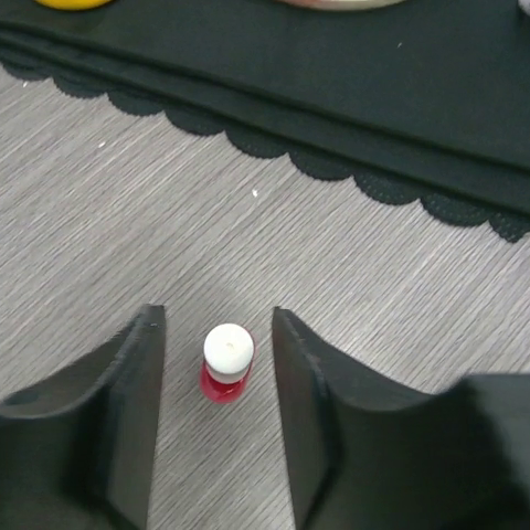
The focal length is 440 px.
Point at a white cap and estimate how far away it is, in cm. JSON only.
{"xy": [230, 347], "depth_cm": 12.4}
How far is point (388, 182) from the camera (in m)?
0.233
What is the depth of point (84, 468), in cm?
6.4
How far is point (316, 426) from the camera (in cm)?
8.6
